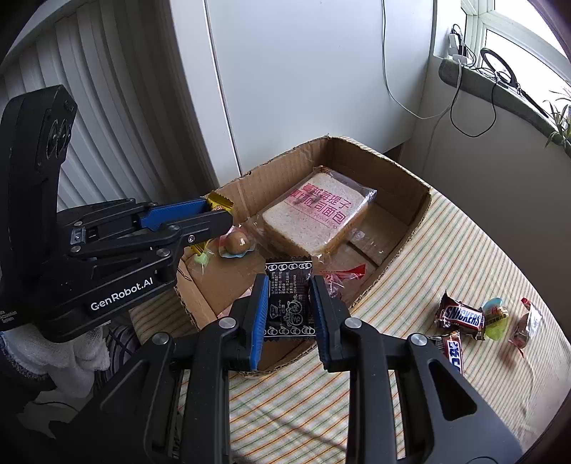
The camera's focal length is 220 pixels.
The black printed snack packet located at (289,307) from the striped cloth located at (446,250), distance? 0.235m.
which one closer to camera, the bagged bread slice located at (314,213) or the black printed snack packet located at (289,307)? The black printed snack packet.
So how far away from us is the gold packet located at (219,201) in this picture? 0.166m.
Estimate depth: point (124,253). 0.087m.
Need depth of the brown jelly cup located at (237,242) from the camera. 0.230m.
